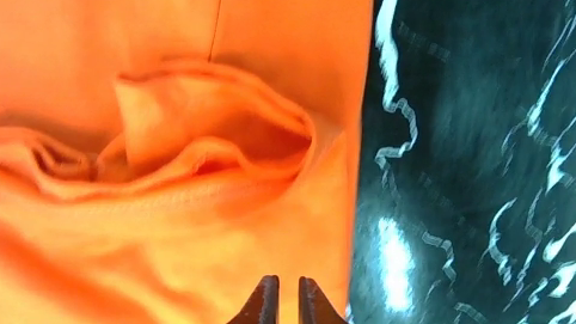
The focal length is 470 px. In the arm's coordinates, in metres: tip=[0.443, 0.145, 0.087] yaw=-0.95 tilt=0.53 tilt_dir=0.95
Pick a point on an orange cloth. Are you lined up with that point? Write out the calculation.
Orange cloth: at (133, 104)
Going straight down, the gripper lands at: (314, 221)
Offset right in the image ≈ -0.069 m
Offset up in the image ≈ 0.051 m
Image right, in the arm's axes = (cos(yaw), sin(yaw)) = (cos(-0.95), sin(-0.95)) = (0.582, -0.813)
Image up, in the arm's axes = (-sin(yaw), cos(yaw)) = (0.813, 0.582)
Move = offset right × image right + offset up × image up = -0.069 × (0.582, -0.813) + 0.051 × (0.813, 0.582) = (0.001, 0.086) m
New position = tip + move = (0.443, 0.145) + (0.001, 0.086) = (0.444, 0.231) m
Distance to move = √(0.001² + 0.086²) = 0.086 m
Lined up (within 0.02 m)? 0.086 ≥ 0.02, so no
